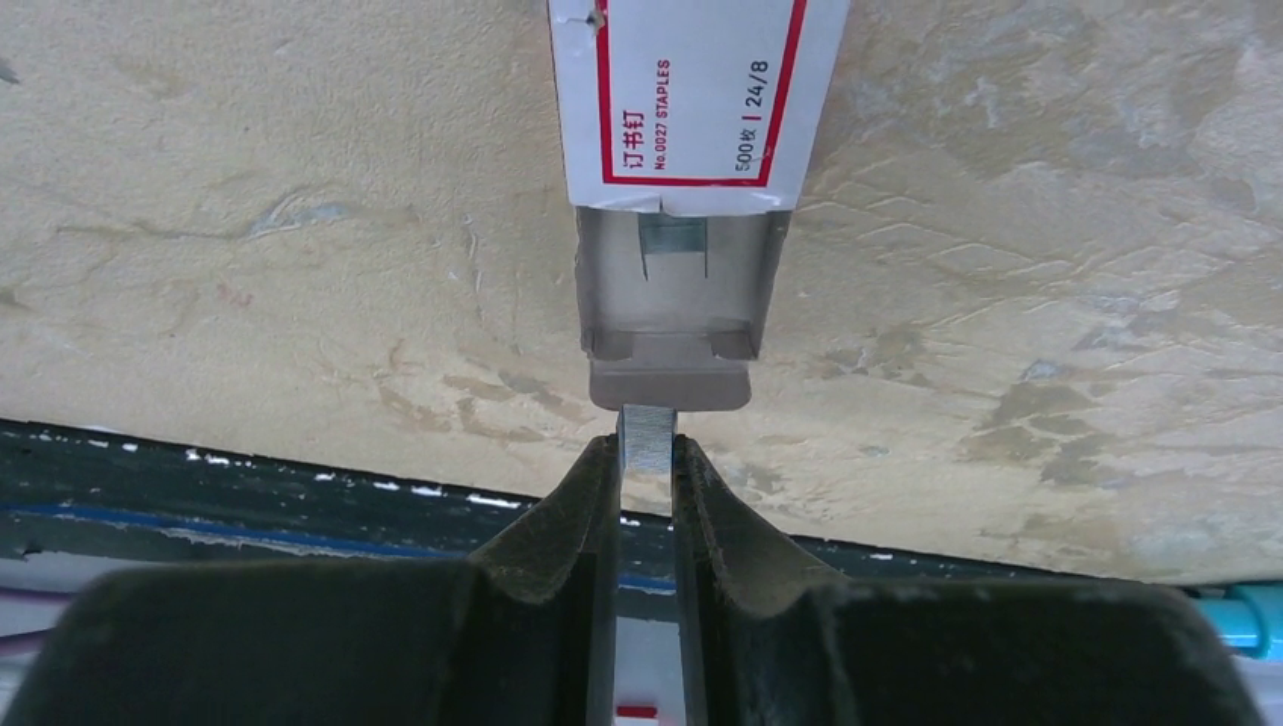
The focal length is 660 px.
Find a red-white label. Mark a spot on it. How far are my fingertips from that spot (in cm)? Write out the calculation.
Where the fingertips would meet: pixel (645, 488), depth ≈ 14.8 cm
Red-white label: pixel (692, 79), depth ≈ 9.2 cm
Ahead = object depth - fingertip depth = 9.2 - 14.8 = -5.6 cm
Right of the fingertips ≈ 0.7 cm
Down from the fingertips ≈ -6.7 cm
Distance = √(ahead² + right² + down²) = √((-5.6)² + 0.7² + (-6.7)²) = 8.8 cm
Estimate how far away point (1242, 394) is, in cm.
17.3
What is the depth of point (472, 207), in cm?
12.7
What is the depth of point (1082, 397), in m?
0.176
